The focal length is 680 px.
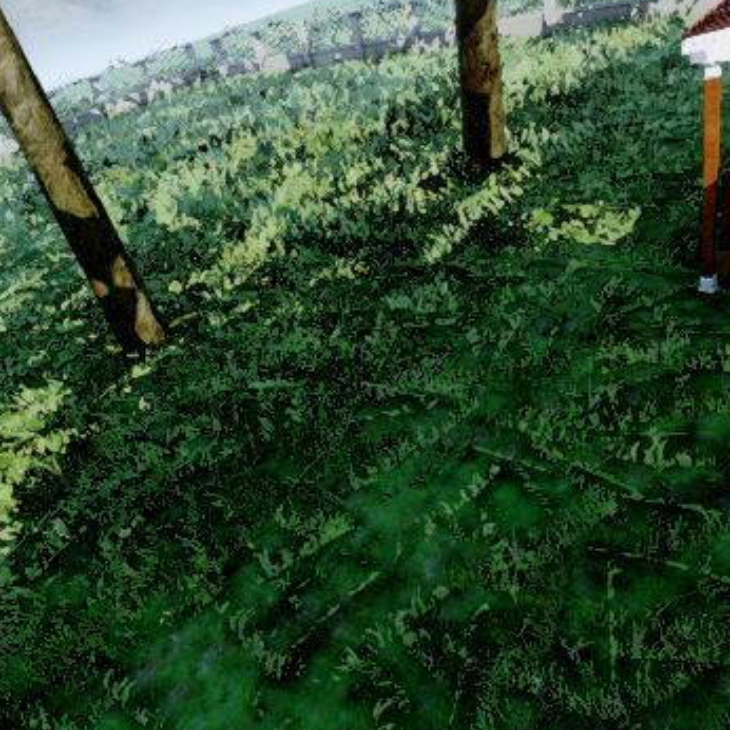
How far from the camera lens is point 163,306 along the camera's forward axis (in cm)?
1304

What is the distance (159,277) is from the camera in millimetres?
14468

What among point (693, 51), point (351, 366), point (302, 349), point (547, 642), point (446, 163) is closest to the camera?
point (547, 642)

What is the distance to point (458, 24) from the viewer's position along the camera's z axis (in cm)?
1346

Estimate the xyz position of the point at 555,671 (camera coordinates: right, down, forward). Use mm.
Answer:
(1450, 2324, 5024)

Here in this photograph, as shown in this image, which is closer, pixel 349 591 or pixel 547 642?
pixel 547 642

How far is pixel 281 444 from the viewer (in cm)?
812

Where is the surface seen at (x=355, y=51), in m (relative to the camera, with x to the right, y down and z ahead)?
(-0.40, -14.86, 32.27)

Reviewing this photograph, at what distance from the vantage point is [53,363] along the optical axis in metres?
11.9

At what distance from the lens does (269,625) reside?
20.0 ft

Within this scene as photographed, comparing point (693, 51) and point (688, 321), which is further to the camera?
point (688, 321)

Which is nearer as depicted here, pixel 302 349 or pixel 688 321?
pixel 688 321

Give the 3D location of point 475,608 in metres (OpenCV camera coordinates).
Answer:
(0.95, 2.07, 5.67)

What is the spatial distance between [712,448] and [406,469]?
3.11 m

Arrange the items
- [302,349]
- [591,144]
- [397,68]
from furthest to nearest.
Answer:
[397,68] → [591,144] → [302,349]

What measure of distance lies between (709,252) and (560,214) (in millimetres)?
3899

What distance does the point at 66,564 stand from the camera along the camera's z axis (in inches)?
296

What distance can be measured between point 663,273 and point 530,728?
22.1 ft

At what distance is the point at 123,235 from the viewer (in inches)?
702

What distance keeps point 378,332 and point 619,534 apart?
5053 mm

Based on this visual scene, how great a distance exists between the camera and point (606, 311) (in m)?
9.02

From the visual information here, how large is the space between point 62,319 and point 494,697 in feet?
38.3

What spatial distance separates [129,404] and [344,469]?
4.10 metres
